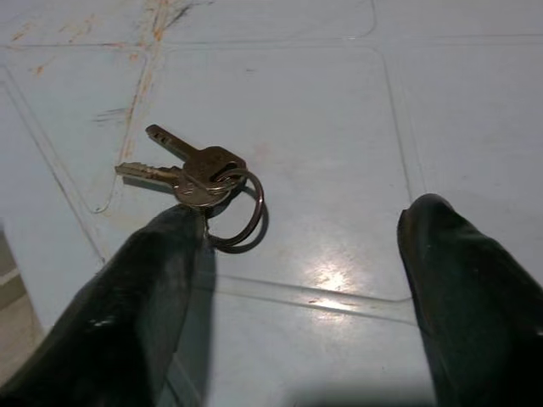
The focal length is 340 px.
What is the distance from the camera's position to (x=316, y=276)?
0.101m

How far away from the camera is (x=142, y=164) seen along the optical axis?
12.5 centimetres

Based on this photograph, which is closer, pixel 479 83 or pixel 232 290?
pixel 232 290

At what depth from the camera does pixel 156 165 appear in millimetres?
128

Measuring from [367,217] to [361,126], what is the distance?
37mm

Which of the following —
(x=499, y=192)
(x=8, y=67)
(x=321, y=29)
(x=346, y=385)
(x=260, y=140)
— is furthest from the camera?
(x=8, y=67)

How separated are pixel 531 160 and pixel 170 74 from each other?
5.68 inches

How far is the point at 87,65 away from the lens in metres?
0.165

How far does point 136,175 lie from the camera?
0.122 m

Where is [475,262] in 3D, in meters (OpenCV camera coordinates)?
(0.041, 0.013, 0.069)

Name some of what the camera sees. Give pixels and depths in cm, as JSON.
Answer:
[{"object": "keys", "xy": [198, 172], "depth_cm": 11.8}]

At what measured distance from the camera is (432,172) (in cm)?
11.3

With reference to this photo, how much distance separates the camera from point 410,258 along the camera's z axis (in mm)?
99

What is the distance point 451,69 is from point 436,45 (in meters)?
0.015

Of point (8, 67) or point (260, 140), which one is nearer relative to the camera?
point (260, 140)

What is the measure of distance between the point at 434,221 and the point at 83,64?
17.2 cm

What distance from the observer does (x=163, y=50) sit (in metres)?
0.162

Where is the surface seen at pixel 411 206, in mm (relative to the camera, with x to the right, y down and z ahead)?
(42, 2, 104)
